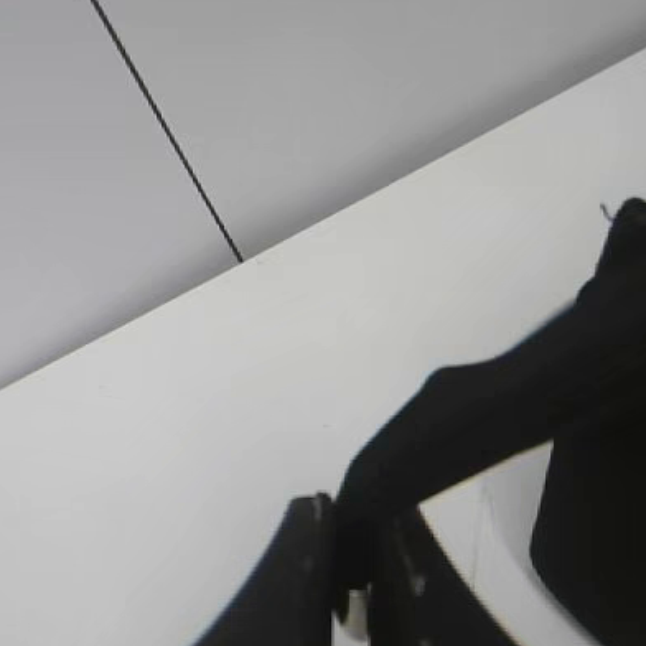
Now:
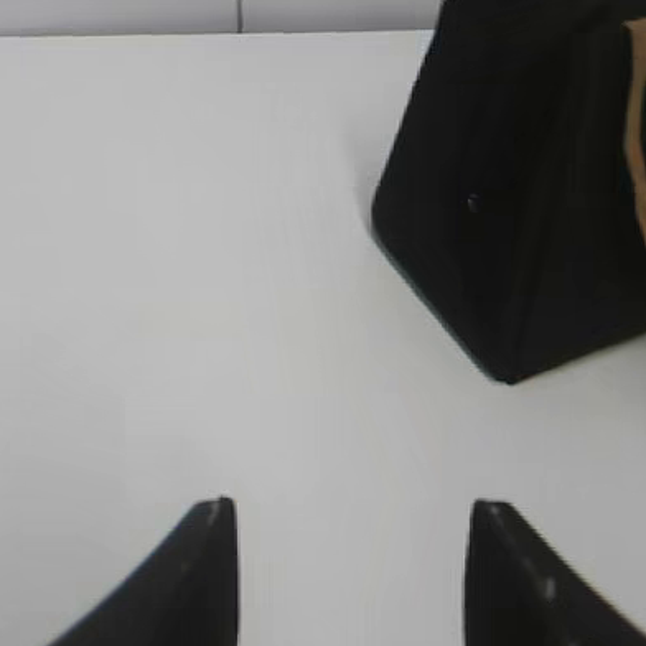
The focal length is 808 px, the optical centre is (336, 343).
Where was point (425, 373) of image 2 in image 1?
out of view
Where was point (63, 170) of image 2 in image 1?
[63, 645]
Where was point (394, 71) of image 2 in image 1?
[464, 224]
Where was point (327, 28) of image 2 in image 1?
[346, 187]
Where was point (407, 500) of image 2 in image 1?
out of view
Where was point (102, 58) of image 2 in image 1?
[75, 390]
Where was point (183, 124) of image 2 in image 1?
[205, 469]
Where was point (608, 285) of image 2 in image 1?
out of view
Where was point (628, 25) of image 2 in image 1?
out of view
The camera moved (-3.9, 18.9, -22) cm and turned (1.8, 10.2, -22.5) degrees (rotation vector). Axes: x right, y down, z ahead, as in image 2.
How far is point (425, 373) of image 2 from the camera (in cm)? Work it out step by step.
Match in image 1: out of view, so can't triangulate
Estimated depth ≈ 45.6 cm
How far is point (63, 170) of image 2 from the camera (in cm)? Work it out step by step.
Match in image 1: (63, 645)
Lens distortion: small
With the camera's turn undone = (63, 645) rotated by (-1.8, -10.2, 22.5) degrees = (-225, 532)
Parallax in y = 532 − 170 = 362 px
Pixels from centre = 532 − 343 = 189 px
Depth = (focal length × move down − pixels from centre × move ahead) ÷ parallax = (808 × 18.9 − 189 × (-22)) ÷ 362 = (15271.2 − (-4158)) ÷ 362 = 19429.2 ÷ 362 = 53.7 cm
